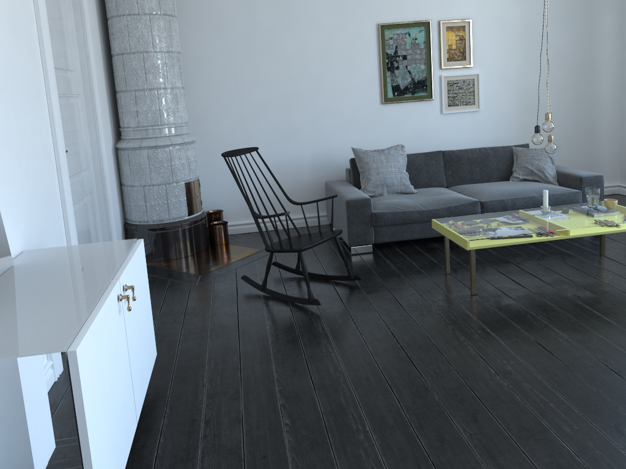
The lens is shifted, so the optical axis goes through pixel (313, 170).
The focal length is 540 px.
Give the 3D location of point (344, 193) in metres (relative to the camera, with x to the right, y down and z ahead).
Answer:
(0.28, 0.21, 4.72)

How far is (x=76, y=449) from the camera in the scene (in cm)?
153

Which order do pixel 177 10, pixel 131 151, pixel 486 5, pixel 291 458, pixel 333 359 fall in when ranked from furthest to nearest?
1. pixel 486 5
2. pixel 177 10
3. pixel 131 151
4. pixel 333 359
5. pixel 291 458

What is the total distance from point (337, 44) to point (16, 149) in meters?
3.50

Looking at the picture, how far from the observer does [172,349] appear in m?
3.06

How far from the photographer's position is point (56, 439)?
151 cm

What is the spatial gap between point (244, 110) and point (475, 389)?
143 inches

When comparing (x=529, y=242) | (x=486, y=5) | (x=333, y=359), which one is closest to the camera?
(x=333, y=359)

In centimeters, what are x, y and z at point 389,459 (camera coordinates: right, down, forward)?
(29, 109, 203)

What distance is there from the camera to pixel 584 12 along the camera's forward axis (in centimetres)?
581

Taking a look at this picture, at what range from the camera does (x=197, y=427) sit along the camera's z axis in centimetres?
231

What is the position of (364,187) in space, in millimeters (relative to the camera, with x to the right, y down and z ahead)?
(473, 161, 4987)

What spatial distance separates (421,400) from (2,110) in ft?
7.63

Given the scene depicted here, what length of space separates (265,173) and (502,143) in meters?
2.59

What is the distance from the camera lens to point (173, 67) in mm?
4737

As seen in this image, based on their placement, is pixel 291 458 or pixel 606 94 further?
pixel 606 94

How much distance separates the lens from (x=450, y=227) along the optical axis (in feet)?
38.9

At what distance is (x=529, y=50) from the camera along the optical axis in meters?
5.77

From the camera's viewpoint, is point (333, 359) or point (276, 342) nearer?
point (333, 359)

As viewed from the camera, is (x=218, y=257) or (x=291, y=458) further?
(x=218, y=257)

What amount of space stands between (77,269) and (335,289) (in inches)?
264

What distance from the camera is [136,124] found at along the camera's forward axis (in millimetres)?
4668

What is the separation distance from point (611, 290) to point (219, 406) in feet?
8.39
